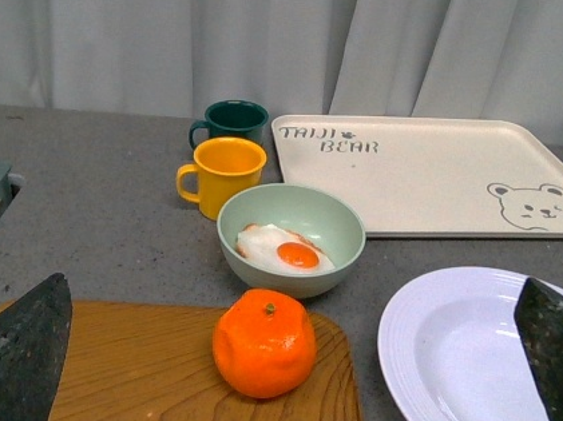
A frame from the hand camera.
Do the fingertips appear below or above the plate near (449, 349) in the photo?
above
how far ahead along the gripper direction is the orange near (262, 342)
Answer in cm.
approximately 17.9 cm
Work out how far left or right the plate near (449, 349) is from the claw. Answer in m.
right: 0.162 m
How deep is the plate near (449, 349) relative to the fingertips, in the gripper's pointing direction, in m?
approximately 0.234 m
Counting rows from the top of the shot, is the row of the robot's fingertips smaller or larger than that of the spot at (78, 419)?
smaller
